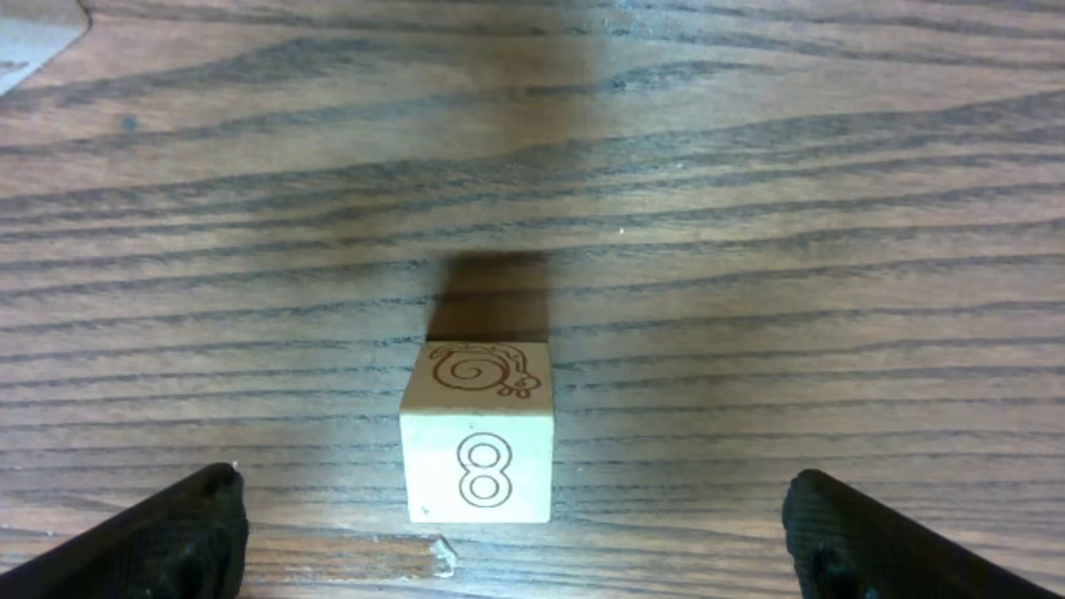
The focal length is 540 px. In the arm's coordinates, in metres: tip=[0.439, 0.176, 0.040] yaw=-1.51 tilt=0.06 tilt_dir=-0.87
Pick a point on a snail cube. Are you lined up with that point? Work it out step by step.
Snail cube: at (478, 405)
Where the gripper would land: (524, 449)
Gap right in the image ≈ -0.009 m
Gap up in the image ≈ 0.009 m
Image right, in the arm's axes = (cos(yaw), sin(yaw)) = (cos(-1.51), sin(-1.51)) = (0.061, -0.998)
Image up, in the arm's axes = (-sin(yaw), cos(yaw)) = (0.998, 0.061)
Move = gap right × image right + gap up × image up = -0.009 × (0.061, -0.998) + 0.009 × (0.998, 0.061) = (0.008, 0.010) m
New position = tip + move = (0.439, 0.176) + (0.008, 0.010) = (0.447, 0.186) m
Length of the move = √(0.008² + 0.010²) = 0.013 m
Lined up (within 0.02 m)? 0.013 < 0.02, so yes
